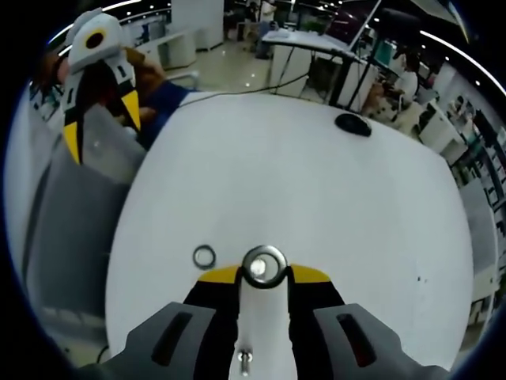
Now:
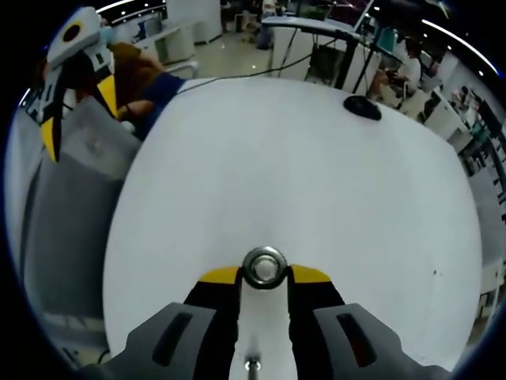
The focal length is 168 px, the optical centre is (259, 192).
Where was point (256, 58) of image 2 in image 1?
[256, 67]
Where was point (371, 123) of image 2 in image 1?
[361, 138]
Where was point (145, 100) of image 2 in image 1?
[148, 108]
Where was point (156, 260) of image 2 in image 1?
[160, 258]
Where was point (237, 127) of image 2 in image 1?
[236, 142]
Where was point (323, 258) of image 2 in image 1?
[310, 260]
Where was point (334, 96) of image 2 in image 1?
[327, 114]
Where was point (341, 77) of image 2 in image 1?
[336, 92]
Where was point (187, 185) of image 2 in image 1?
[191, 193]
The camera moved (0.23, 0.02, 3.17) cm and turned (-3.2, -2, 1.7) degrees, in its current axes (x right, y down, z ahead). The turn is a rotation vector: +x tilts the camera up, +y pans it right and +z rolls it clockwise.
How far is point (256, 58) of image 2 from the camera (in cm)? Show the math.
Match in image 1: (256, 67)
Lens distortion: too large to triangulate
Depth ≈ 198.1 cm
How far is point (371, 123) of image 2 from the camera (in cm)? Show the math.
Match in image 1: (361, 138)
Lens distortion: too large to triangulate
Depth ≈ 30.6 cm
